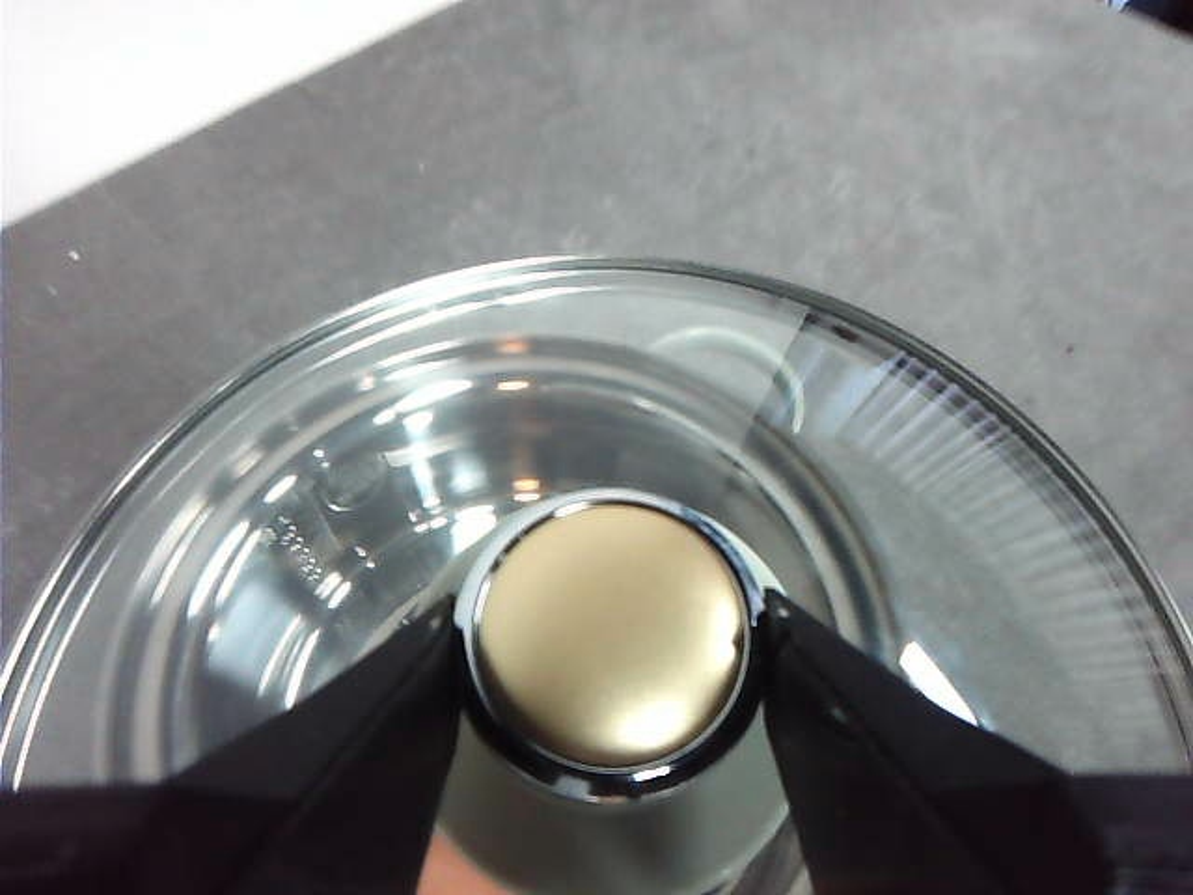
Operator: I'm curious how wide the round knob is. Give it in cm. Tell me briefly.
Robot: 3.6 centimetres, roughly.
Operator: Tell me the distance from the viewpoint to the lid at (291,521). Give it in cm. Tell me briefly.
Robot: Its depth is about 19.8 centimetres.
